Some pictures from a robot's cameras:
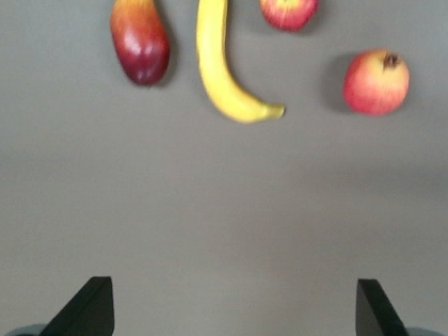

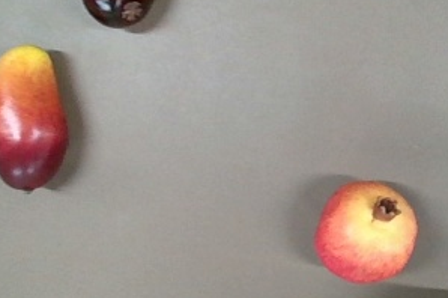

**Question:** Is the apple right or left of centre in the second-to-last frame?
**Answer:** Right

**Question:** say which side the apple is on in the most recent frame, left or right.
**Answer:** Right

